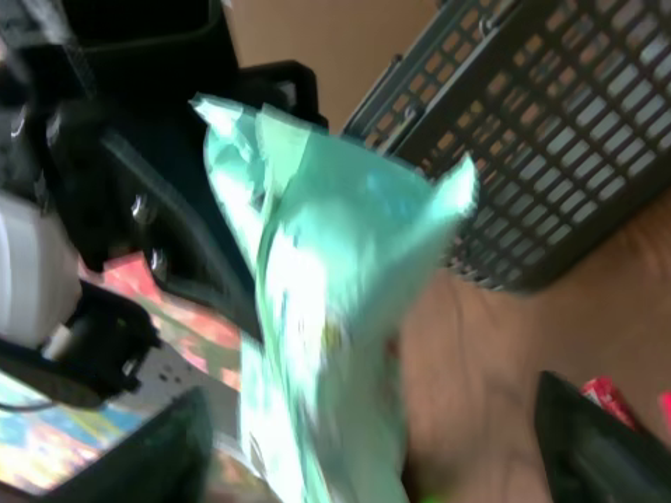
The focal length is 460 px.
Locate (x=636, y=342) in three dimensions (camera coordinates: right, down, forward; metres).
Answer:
(0.281, 0.085, 0.406)

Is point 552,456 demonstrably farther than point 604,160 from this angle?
No

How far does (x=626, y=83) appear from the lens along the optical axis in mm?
398

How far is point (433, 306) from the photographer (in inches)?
29.37

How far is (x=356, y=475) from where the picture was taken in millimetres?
90

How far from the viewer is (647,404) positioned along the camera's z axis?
0.37m

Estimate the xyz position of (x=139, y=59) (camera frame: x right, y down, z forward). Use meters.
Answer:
(-0.062, -0.061, 0.148)

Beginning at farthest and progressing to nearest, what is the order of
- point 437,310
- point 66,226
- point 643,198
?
point 437,310 > point 643,198 > point 66,226

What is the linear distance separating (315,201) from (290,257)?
11 millimetres

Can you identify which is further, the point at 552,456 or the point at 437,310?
the point at 437,310

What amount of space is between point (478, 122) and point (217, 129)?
36.1cm

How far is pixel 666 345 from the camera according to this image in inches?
15.04

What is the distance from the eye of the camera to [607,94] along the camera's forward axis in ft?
1.32

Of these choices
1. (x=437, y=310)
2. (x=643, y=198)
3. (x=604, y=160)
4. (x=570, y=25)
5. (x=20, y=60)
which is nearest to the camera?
(x=20, y=60)

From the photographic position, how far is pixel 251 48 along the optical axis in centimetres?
88.0

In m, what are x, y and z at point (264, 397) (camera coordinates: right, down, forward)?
(-0.017, 0.036, 0.114)

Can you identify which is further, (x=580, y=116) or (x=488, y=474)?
(x=488, y=474)

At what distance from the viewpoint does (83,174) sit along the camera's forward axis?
0.15 meters

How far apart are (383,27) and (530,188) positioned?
540 millimetres

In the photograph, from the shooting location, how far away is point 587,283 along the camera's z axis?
0.49m

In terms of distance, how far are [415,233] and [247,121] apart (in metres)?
0.05

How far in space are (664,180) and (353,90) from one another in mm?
591

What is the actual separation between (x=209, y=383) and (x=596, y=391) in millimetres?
384
